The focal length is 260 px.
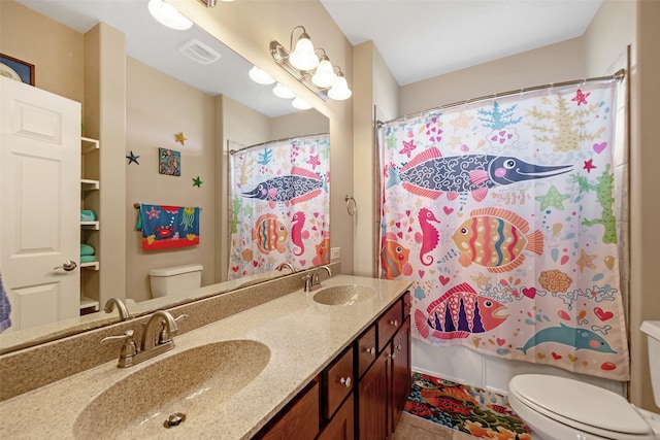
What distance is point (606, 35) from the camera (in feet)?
5.32

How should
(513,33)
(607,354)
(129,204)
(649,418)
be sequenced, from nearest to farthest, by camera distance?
(129,204) → (649,418) → (607,354) → (513,33)

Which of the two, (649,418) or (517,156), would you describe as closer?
(649,418)

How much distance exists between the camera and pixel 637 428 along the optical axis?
3.18 ft

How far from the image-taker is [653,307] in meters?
1.29

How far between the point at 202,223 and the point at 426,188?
4.96 ft

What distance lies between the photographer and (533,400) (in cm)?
115

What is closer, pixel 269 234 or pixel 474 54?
pixel 269 234

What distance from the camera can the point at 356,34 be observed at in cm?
199

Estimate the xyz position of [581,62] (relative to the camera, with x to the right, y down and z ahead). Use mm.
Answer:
(1910, -1200, 1979)

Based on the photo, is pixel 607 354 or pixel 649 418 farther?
pixel 607 354

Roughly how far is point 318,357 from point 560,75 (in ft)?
8.94

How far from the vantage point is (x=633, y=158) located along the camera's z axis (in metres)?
1.35

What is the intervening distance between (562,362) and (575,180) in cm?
109

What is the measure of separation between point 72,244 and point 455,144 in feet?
6.62

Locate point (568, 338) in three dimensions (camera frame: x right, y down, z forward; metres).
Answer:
(1.42, 0.71, 1.55)

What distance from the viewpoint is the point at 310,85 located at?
1.65m

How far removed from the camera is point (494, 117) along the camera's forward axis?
171cm

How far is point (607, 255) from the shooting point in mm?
1449

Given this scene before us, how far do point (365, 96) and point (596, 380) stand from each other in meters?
2.37

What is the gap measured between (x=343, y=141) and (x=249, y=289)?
1327 millimetres

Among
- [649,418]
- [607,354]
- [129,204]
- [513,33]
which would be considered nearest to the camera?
[129,204]

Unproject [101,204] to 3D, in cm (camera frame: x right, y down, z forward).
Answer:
(-67, -5, 76)
